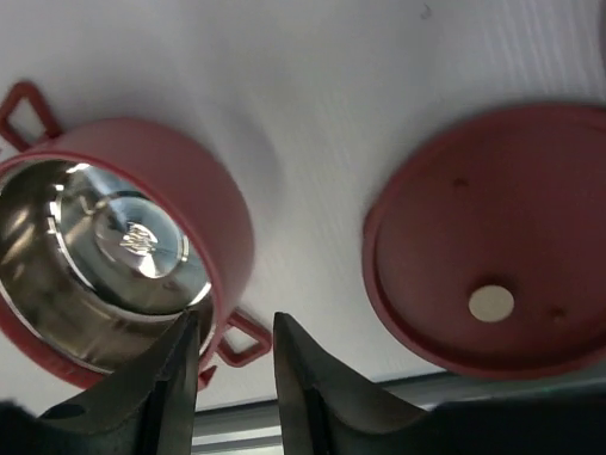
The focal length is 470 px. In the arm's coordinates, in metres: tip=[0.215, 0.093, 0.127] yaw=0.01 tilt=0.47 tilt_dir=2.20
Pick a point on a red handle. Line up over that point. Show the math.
Red handle: at (25, 90)
Where the gripper would land: (300, 198)
Gap right in the picture ≈ -0.153 m
Gap up in the picture ≈ 0.052 m
Picture right, in the arm's axes = (cos(yaw), sin(yaw)) = (cos(0.01), sin(0.01)) = (1.000, 0.010)
Picture up, in the arm's axes = (-sin(yaw), cos(yaw)) = (-0.010, 1.000)
Move = gap right × picture right + gap up × picture up = -0.153 × (1.000, 0.010) + 0.052 × (-0.010, 1.000) = (-0.154, 0.050) m
New position = tip + move = (0.215, 0.093) + (-0.154, 0.050) = (0.061, 0.143) m
Length of the move = √((-0.154)² + 0.050²) = 0.162 m
Lined up before moving (within 0.02 m)? 0.162 ≥ 0.02, so no
